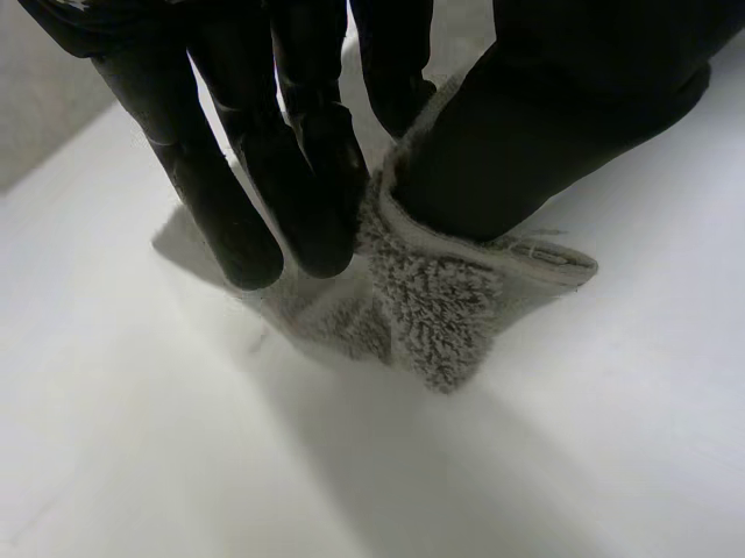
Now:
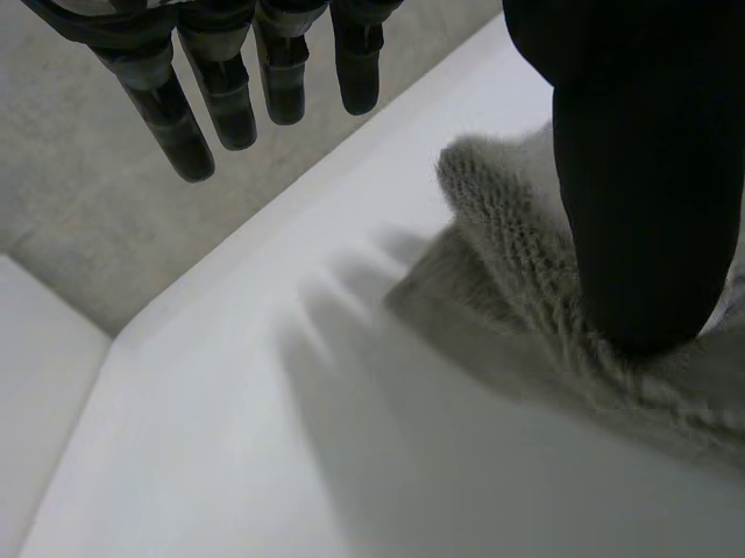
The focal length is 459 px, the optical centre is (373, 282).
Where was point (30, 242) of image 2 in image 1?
out of view
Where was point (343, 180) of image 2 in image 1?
[134, 135]
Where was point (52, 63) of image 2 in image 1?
out of view
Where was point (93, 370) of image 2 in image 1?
out of view
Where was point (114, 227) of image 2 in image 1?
out of view
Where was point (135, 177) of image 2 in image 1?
out of view
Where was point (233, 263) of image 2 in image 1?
[45, 200]
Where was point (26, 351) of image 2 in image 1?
out of view
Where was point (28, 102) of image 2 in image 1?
out of view
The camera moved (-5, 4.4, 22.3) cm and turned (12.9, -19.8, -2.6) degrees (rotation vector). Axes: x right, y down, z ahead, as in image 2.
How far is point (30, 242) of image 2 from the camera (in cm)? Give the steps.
Same point in image 1: out of view, so can't triangulate
Depth by eye ≈ 49.0 cm
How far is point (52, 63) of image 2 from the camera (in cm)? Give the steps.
Same point in image 1: out of view, so can't triangulate
Depth by eye ≈ 45.2 cm
